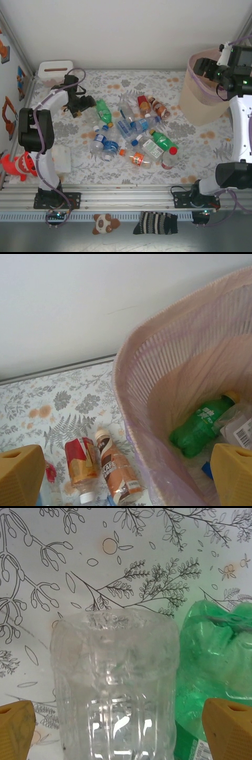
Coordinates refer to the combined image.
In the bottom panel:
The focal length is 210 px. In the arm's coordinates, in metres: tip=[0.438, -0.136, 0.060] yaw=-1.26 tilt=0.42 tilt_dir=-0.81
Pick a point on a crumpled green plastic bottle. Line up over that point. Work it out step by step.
Crumpled green plastic bottle: pixel (229, 658)
Where the gripper would land: (98, 680)
Offset right in the image ≈ 0.055 m
Offset up in the image ≈ 0.018 m
Image right, in the arm's axes = (cos(yaw), sin(yaw)) = (cos(-1.26), sin(-1.26)) = (0.306, -0.952)
Image up, in the arm's axes = (-sin(yaw), cos(yaw)) = (0.952, 0.306)
Move = offset right × image right + offset up × image up = 0.055 × (0.306, -0.952) + 0.018 × (0.952, 0.306) = (0.034, -0.047) m
New position = tip + move = (0.438, -0.136) + (0.034, -0.047) = (0.472, -0.183) m
Distance to move = √(0.034² + (-0.047)²) = 0.058 m
Already lined up (within 0.02 m)? 0.058 ≥ 0.02, so no
